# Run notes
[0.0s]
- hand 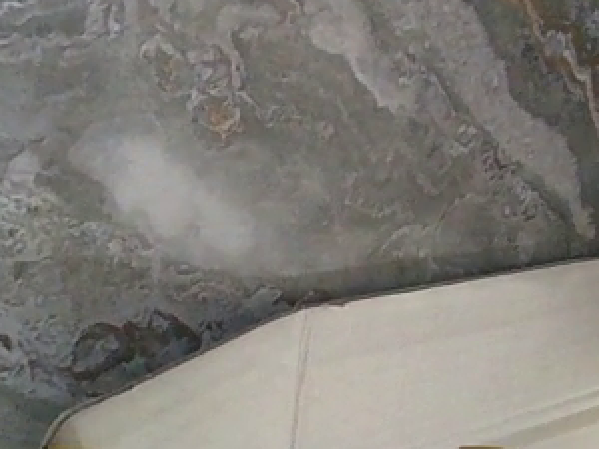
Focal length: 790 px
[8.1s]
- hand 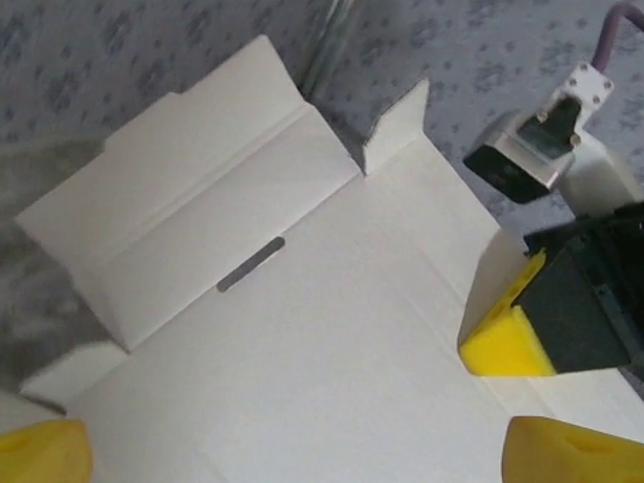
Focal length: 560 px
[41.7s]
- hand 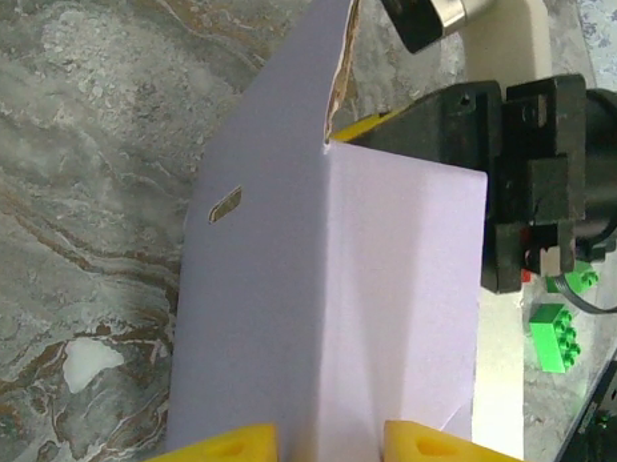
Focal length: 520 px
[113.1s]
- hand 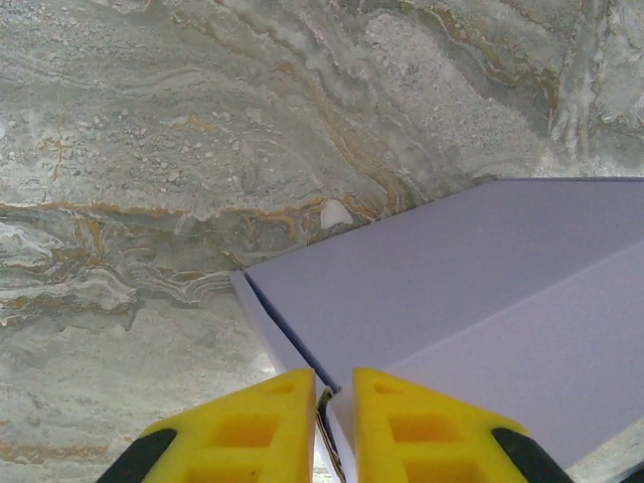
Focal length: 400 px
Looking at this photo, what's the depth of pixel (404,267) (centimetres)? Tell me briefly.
It's 16.4 cm away.
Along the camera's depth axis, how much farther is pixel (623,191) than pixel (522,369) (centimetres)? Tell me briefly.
Around 7.9 cm deeper.
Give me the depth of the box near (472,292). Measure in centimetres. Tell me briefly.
It's roughly 13.1 cm from the lens.
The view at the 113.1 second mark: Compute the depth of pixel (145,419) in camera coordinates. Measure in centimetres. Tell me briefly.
Maybe 22.0 cm.
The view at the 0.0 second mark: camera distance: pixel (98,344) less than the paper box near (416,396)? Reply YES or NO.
YES
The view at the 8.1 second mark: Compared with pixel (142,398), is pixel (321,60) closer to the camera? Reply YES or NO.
NO
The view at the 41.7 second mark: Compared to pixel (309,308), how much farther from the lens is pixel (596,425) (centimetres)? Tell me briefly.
Pixel (596,425) is 37.5 cm farther back.
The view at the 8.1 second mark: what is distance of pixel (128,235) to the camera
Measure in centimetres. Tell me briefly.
It's about 24.8 cm away.
